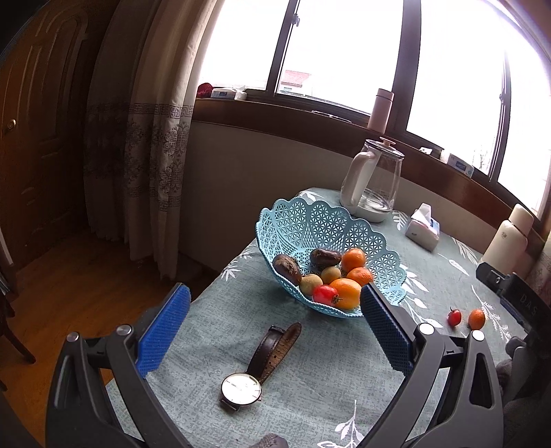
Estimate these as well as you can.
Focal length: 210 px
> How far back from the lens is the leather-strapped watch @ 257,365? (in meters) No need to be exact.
0.15 m
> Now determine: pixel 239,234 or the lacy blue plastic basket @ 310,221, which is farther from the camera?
pixel 239,234
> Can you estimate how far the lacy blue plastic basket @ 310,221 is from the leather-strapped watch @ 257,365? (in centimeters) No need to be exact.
24 cm
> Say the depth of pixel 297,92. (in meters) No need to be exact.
0.79 m
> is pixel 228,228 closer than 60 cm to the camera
no
